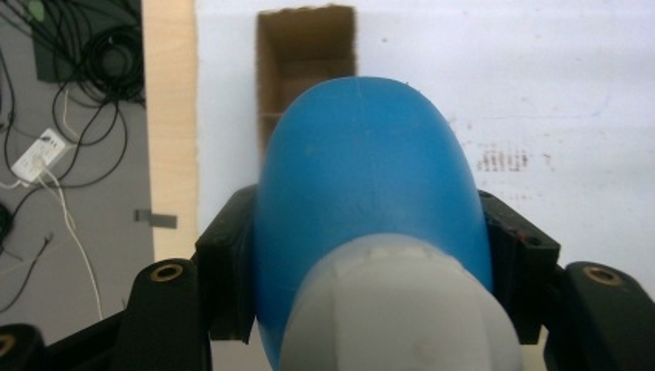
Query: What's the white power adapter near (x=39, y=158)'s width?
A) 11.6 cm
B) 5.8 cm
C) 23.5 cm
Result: A) 11.6 cm
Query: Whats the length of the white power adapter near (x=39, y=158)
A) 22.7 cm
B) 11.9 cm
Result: A) 22.7 cm
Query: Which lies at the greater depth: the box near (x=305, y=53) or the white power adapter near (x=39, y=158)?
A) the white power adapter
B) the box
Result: A) the white power adapter
